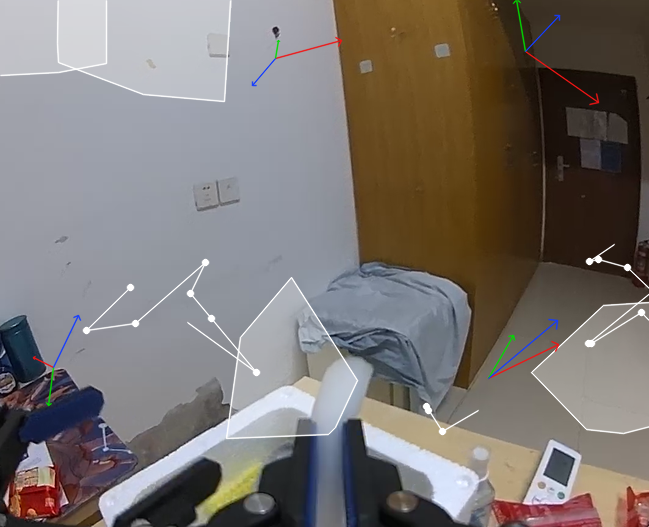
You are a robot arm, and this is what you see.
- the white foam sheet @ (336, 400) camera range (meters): 0.12
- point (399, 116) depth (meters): 1.50
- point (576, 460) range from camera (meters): 0.31
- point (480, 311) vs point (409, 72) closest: point (409, 72)
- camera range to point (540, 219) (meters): 3.15
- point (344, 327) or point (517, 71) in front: point (344, 327)
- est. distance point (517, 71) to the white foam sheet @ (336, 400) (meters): 2.79
